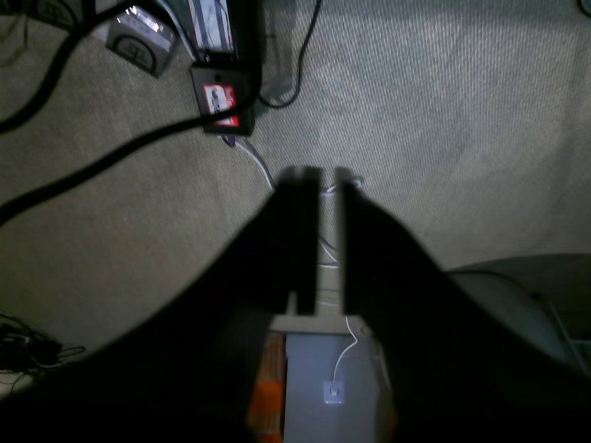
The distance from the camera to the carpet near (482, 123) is 45.7 cm.
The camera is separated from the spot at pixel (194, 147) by 51.3 cm.
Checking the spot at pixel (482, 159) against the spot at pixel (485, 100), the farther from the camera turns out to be the spot at pixel (482, 159).
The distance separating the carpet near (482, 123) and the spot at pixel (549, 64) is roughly 10.0 cm.
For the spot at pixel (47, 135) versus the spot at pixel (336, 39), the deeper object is the spot at pixel (47, 135).
